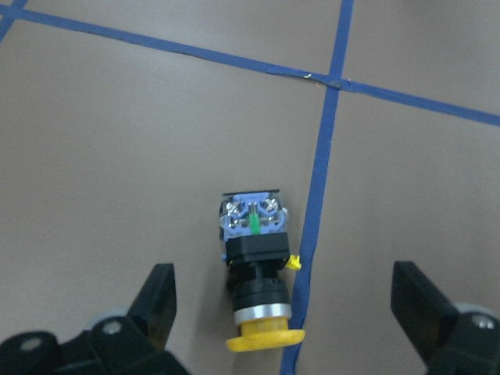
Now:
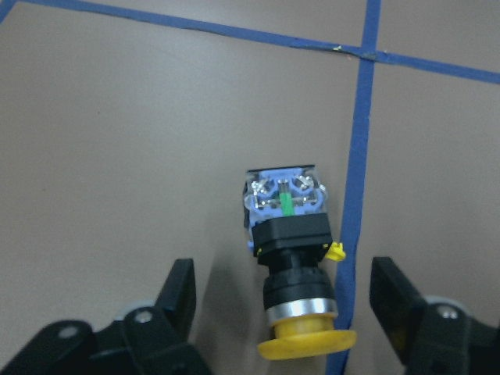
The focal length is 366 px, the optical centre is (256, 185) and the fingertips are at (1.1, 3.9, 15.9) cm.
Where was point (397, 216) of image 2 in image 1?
[348, 231]
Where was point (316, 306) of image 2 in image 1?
[274, 310]
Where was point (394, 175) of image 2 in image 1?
[348, 195]
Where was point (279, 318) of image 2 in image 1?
[243, 319]
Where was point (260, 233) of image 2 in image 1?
[232, 248]
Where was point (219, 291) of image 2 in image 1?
[196, 294]
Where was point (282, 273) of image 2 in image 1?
[248, 283]
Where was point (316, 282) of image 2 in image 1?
[274, 290]
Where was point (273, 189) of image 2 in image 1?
[244, 210]
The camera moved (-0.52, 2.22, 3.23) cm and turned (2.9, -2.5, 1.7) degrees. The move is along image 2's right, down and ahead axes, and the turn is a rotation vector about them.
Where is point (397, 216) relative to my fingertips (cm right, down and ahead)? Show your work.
In image 1: (348, 231)
Lens distortion: small
With the camera's turn undone = (348, 231) rotated by (-2.9, 2.5, -1.7) degrees = (368, 248)
Shift in y = 248 - 216 = 32 px
Pixels from centre = 248 - 185 = 63 px
Depth = (focal length · move down - pixels from centre · move ahead) / shift = (366 · 2.22 - 63 · 3.23) / 32 = (812.52 - 203.49) / 32 = 609.03 / 32 = 19.0 cm
Right of the camera = (x - centre x) · depth / focal length = (397 - 256) · 19.0 / 366 = 7.3 cm
Down from the camera = (y - centre y) · depth / focal length = (216 - 185) · 19.0 / 366 = 1.6 cm
Offset = (right, down, depth) - fingertips = (7.3, 1.6, 19.0) - (1.1, 3.9, 15.9) = (6.2, -2.3, 3.1) cm
Between the fingers? no
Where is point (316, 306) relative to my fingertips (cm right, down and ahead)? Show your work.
In image 1: (274, 310)
Lens distortion: small
With the camera's turn undone = (274, 310) rotated by (-2.9, 2.5, -1.7) degrees = (295, 331)
Shift in y = 331 - 306 = 25 px
Pixels from centre = 331 - 185 = 146 px
Depth = (focal length · move down - pixels from centre · move ahead) / shift = (366 · 2.22 - 146 · 3.23) / 25 = (812.52 - 471.58) / 25 = 340.94 / 25 = 13.6 cm
Right of the camera = (x - centre x) · depth / focal length = (316 - 256) · 13.6 / 366 = 2.2 cm
Down from the camera = (y - centre y) · depth / focal length = (306 - 185) · 13.6 / 366 = 4.5 cm
Offset = (right, down, depth) - fingertips = (2.2, 4.5, 13.6) - (1.1, 3.9, 15.9) = (1.1, 0.6, -2.3) cm
Between the fingers? yes
